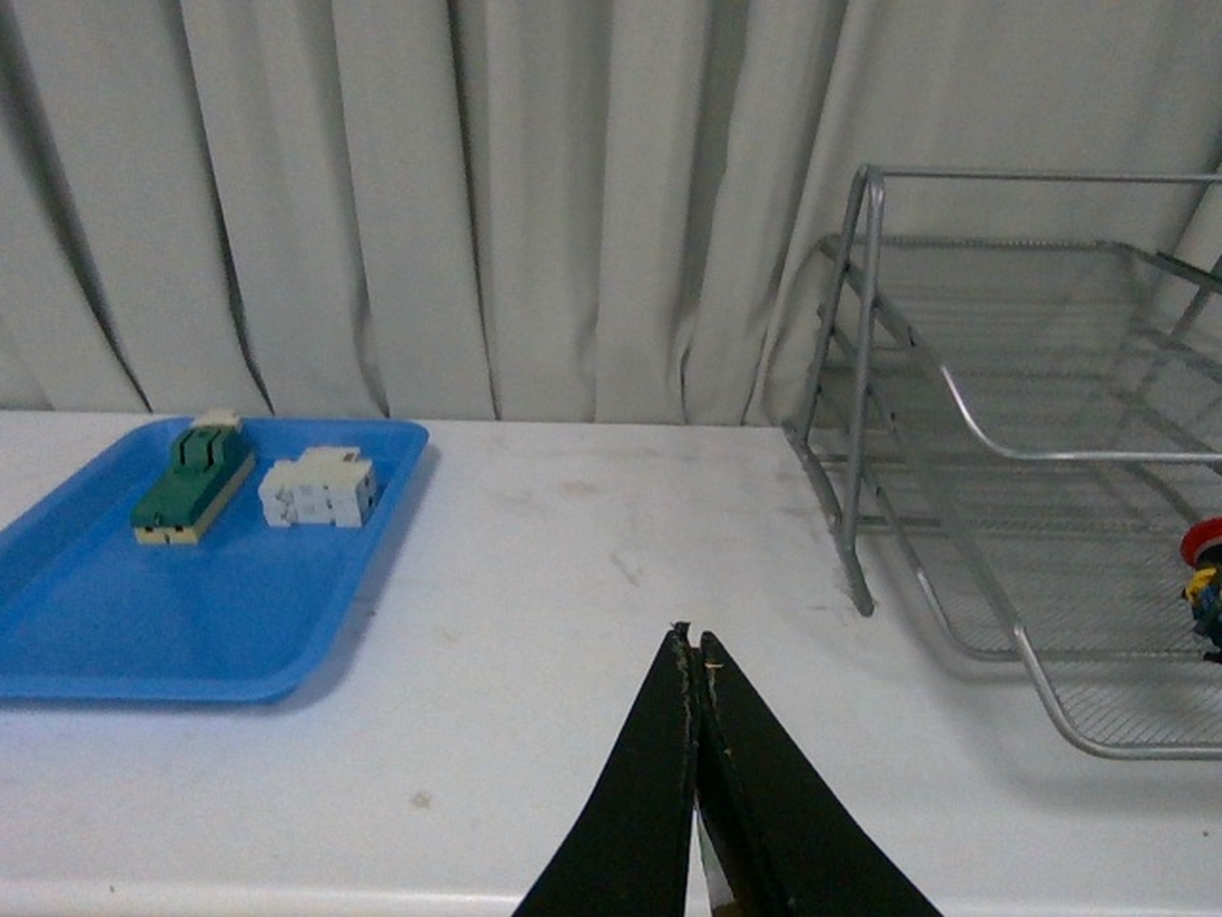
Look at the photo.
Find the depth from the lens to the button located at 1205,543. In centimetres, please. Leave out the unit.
38.3
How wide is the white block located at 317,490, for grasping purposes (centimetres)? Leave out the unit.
8.4
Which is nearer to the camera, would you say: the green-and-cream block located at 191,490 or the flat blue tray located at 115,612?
flat blue tray
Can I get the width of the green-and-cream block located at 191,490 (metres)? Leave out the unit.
0.055
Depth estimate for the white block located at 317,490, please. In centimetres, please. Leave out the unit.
57.1
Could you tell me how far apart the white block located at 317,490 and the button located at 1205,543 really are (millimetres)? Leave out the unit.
555
